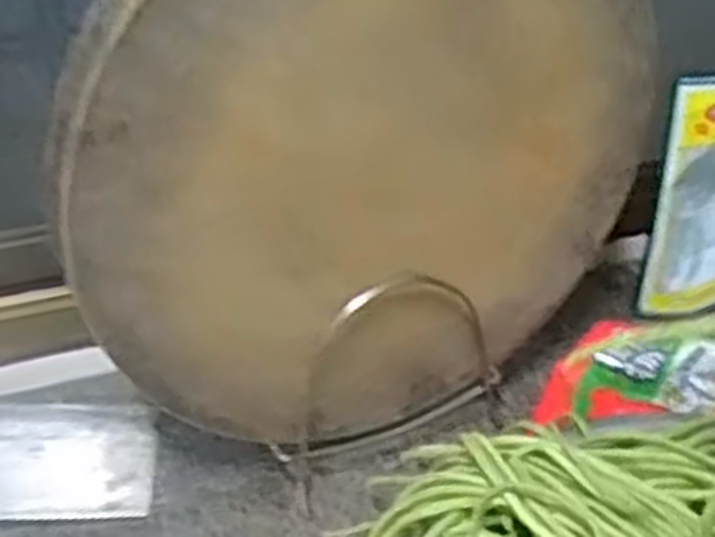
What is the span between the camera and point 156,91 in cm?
53.6

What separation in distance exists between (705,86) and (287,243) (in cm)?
34.7

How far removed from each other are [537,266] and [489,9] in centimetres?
19.0

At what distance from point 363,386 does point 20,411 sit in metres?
0.256

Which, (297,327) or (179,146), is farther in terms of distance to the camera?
(297,327)

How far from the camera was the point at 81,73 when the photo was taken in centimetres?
53.3

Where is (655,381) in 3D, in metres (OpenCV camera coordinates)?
(0.216, 0.082, 0.768)

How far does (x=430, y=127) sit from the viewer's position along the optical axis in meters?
0.634

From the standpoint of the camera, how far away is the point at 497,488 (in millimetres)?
572

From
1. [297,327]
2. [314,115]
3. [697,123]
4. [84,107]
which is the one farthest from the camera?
[697,123]

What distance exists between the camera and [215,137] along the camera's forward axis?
1.852 ft

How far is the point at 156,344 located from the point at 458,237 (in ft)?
0.659

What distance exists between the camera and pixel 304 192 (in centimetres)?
61.4

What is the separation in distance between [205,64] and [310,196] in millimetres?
108

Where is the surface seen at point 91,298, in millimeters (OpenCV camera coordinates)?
(-143, 16, 584)

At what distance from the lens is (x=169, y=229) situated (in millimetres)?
585

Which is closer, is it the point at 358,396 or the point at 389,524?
the point at 389,524

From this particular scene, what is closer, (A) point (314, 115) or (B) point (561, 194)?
(A) point (314, 115)

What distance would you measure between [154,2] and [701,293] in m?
0.530

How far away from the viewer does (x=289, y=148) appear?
0.592 m

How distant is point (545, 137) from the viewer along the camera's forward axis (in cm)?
67.3

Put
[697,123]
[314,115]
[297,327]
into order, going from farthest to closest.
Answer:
1. [697,123]
2. [297,327]
3. [314,115]

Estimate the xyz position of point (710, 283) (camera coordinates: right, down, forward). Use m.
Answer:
(0.287, 0.012, 0.863)
